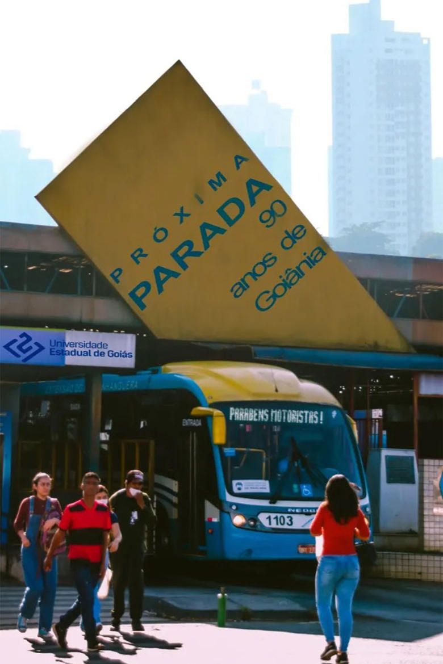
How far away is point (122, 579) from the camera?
13.5 metres

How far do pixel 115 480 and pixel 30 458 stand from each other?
3.11 meters

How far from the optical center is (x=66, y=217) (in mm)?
27328

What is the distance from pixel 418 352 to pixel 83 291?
29.3ft

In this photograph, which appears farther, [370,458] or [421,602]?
[370,458]

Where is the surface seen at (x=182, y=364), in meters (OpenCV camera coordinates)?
(-0.67, 0.56, 21.66)

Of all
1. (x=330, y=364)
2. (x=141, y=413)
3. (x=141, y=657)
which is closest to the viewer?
(x=141, y=657)

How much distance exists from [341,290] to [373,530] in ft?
25.9

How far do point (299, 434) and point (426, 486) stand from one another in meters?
5.20

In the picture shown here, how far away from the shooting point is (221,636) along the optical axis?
13.2 metres

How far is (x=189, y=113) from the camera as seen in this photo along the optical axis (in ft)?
95.6

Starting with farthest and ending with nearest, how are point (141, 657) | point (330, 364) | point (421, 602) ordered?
point (330, 364) → point (421, 602) → point (141, 657)

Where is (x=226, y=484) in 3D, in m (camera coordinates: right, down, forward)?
(0.07, 2.31, 19.23)

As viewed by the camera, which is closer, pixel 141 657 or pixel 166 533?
pixel 141 657

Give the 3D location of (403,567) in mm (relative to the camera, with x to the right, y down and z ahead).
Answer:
(3147, 4079, 21984)

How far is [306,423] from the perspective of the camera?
20.3m

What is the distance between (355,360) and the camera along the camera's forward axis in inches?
1031

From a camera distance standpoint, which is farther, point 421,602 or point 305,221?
point 305,221

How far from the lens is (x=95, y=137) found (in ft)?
92.5

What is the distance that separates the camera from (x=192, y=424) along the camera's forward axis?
20203mm

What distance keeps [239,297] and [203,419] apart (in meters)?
9.53

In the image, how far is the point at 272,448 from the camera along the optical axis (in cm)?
1975

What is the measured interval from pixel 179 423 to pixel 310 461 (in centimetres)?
227
